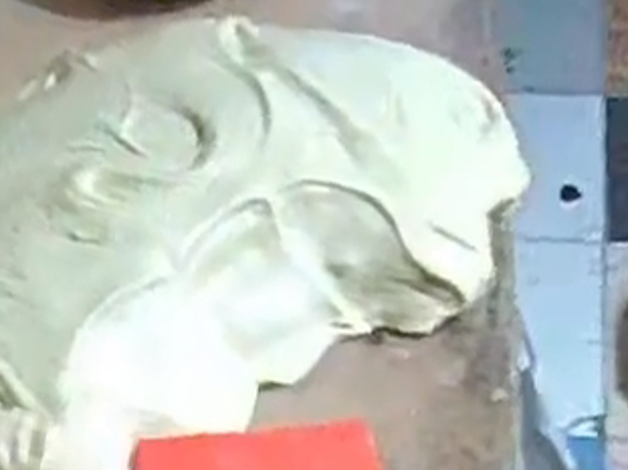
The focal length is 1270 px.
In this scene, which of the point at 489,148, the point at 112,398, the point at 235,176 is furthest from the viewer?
the point at 489,148

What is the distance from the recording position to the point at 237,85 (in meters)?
0.919

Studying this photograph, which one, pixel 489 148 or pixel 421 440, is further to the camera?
pixel 489 148

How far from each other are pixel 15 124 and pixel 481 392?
0.392 metres

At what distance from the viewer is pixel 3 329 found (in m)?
0.777

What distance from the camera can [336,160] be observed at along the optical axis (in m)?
0.868

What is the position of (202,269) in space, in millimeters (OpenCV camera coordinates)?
(-72, 22, 821)

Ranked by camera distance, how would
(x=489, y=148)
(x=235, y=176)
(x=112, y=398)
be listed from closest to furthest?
(x=112, y=398)
(x=235, y=176)
(x=489, y=148)

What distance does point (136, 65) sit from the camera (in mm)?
963

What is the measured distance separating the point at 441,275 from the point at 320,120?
14.0cm

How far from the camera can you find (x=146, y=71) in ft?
3.097

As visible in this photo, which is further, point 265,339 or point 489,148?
point 489,148

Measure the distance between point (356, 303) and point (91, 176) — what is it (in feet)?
0.642

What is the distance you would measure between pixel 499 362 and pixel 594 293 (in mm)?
1287

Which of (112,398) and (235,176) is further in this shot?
(235,176)

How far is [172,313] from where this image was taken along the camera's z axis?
80.5cm

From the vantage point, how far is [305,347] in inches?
32.08

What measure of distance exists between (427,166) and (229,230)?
16.2 centimetres

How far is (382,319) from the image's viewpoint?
0.839m

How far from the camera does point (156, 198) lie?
831mm

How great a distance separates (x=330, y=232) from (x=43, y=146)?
8.72 inches

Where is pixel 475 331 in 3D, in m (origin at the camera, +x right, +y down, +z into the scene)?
(0.104, 0.063, 0.847)

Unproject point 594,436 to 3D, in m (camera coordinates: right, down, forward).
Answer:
(0.386, 0.281, 1.820)
